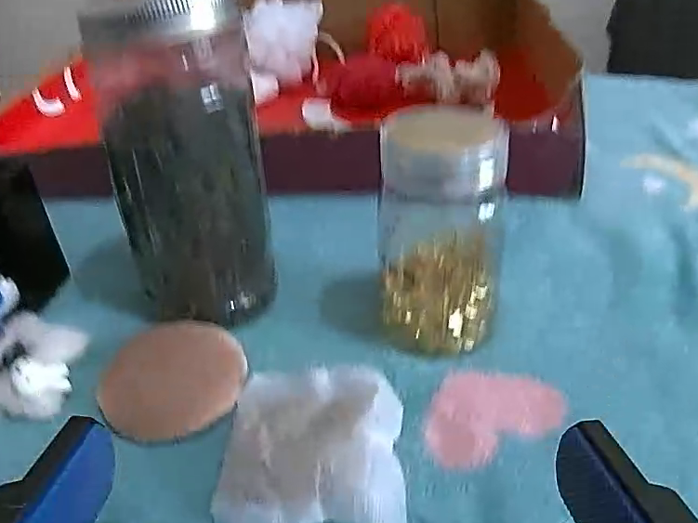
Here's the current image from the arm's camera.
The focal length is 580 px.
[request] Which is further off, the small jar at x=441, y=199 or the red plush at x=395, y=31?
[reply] The red plush
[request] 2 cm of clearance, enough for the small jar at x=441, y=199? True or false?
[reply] False
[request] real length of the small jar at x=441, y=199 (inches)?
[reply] ~3.4 in
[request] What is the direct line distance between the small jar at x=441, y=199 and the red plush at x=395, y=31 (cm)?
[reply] ~30.3 cm
